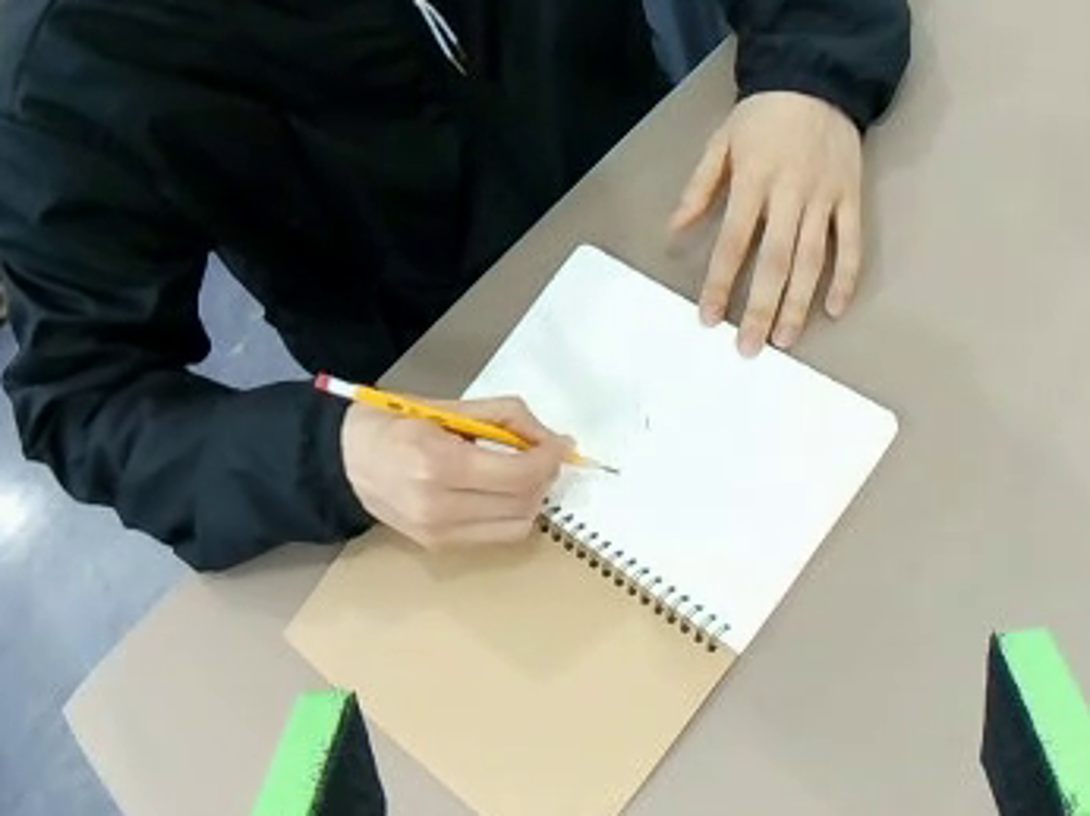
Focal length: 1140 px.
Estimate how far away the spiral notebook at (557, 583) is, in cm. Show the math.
Physical span ~ 26.9 cm
Endpoints: (422, 763), (734, 351)
Apparent span = sqrt((734 - 422)**2 + (763 - 351)**2) = 517 px
Depth = focal length * physical span / apparent span = 1140 * 26.9 / 517 = 59.3 cm
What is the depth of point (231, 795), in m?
0.570
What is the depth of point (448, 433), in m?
0.551
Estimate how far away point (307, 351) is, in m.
0.877
